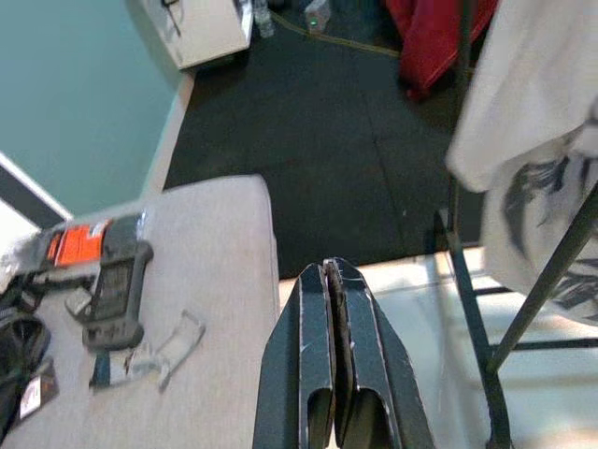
the spot at pixel [571, 232] camera depth: 33 cm.
the spot at pixel [398, 202] depth value: 107 cm.
depth at the spot at pixel [176, 427]: 52 cm.
distance camera to the spot at pixel [234, 229]: 71 cm.
closest between the spot at pixel [520, 18] and the spot at pixel [509, 181]: The spot at pixel [520, 18].
